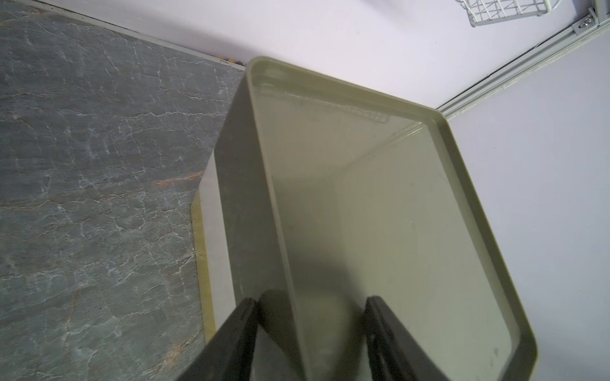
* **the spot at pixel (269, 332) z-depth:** 8 cm
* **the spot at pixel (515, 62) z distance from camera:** 55 cm
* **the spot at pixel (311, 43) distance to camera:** 39 cm
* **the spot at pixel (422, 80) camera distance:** 56 cm
